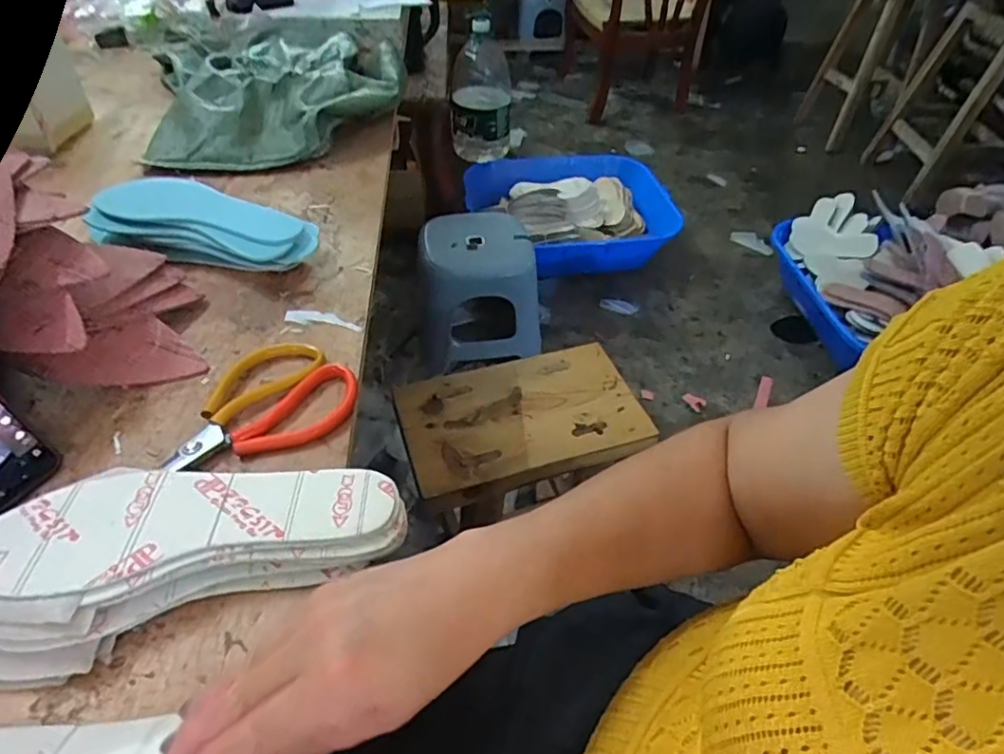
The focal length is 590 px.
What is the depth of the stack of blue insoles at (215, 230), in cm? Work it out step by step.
Edge pixels: (93, 196), (316, 251)
Physical span ≈ 23.2 cm
Span in pixels = √((316 − 93)² + (251 − 196)²) = 230 px
Depth = focal length × physical span / span in pixels = 590 × 23.2 / 230 = 59.5 cm
